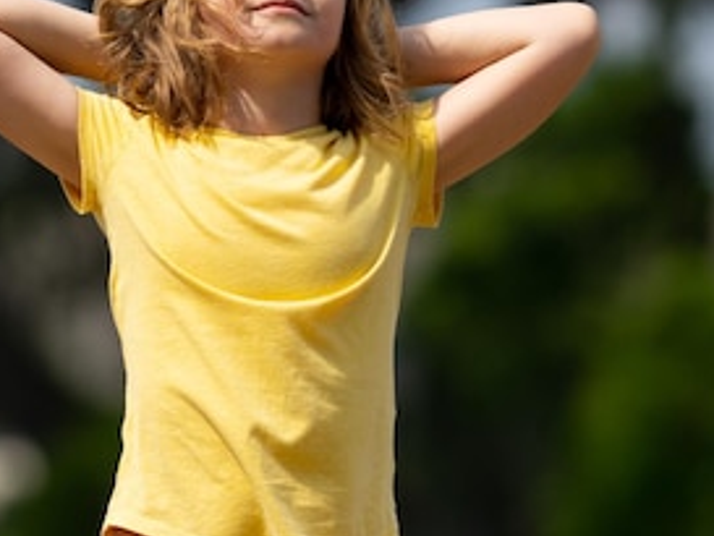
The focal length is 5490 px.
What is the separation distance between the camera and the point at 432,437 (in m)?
29.2

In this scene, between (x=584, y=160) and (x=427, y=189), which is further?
(x=584, y=160)

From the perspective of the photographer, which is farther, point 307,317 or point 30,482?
point 30,482

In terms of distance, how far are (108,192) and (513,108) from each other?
50 cm

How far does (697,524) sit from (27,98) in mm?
18817

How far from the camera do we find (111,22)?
5.76 metres

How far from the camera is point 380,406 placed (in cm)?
545

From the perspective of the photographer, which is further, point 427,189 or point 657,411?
point 657,411

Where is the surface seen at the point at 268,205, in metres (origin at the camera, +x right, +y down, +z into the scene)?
(-0.09, -0.06, 5.43)

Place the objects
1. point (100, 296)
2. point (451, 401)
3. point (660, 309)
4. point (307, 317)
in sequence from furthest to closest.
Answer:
point (100, 296) > point (451, 401) > point (660, 309) > point (307, 317)

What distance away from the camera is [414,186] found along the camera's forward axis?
5671 millimetres

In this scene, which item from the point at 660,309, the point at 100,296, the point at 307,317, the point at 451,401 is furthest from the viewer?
the point at 100,296

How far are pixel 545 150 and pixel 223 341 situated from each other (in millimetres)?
21162

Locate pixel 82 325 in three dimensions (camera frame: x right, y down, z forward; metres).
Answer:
(-1.96, 0.41, 39.18)

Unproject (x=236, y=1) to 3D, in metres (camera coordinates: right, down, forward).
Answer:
(-0.12, -0.27, 5.50)

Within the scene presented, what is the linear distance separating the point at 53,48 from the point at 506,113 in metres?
0.48

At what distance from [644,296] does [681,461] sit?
0.88m

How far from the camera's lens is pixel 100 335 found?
1650 inches

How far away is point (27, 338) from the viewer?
33.4 m

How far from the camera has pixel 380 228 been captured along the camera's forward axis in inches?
216

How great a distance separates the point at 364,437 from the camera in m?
5.38

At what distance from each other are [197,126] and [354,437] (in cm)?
42

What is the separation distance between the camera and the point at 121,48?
573cm
